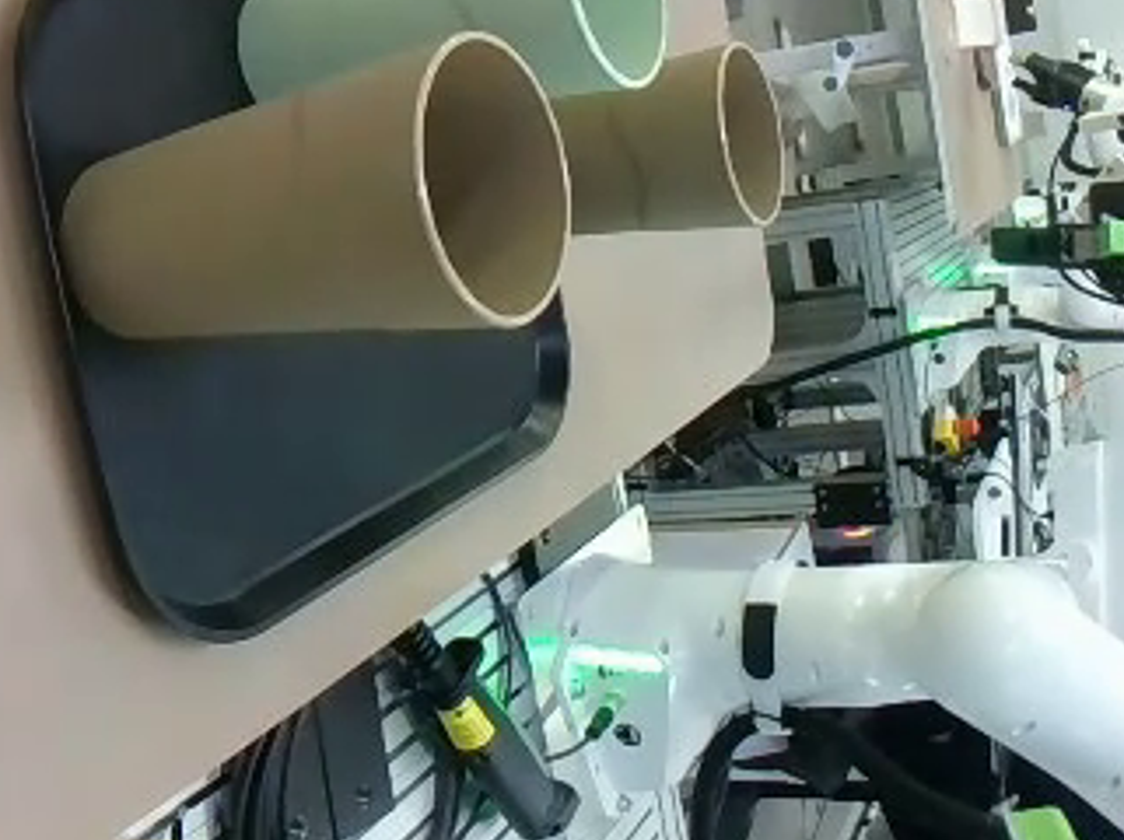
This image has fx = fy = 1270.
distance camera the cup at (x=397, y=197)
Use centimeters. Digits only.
32.4

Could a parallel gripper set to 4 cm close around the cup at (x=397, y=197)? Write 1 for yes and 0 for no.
0

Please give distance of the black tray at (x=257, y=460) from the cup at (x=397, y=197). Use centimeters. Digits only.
19.9

